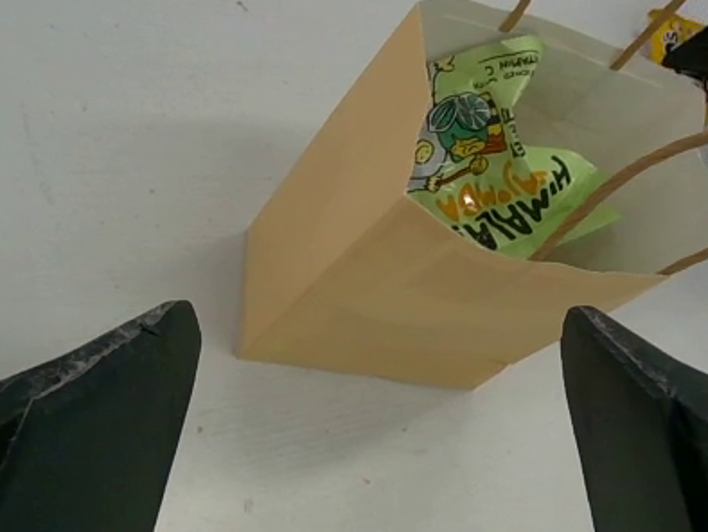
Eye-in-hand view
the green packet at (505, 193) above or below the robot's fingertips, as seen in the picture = above
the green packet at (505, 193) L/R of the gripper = right
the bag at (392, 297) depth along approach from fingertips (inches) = 3.1
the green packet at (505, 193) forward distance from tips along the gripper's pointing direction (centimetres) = 12.0
